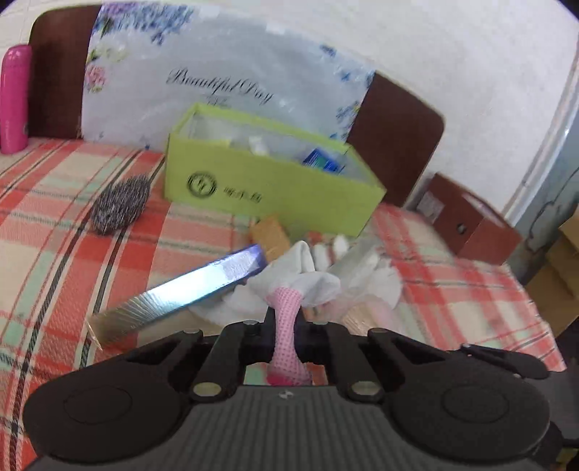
The z-distance from the camera to the steel scourer near (119, 208) is 23.2 centimeters.
Measured from the camera, the long teal carton near (181, 289) is 18.7 centimeters away.
The range from the camera to pixel (189, 286) is 19.1 centimeters.
The photo places the open green box near (268, 188) at a depth of 31.5 centimeters.
The distance from the camera to the white glove near (300, 280) is 14.6 centimeters.
In the comparison between pixel (370, 43) and the brown box near (474, 224), the closer to the camera is pixel (370, 43).
Pixel (330, 61) lies at roughly 36.1 centimeters from the camera.
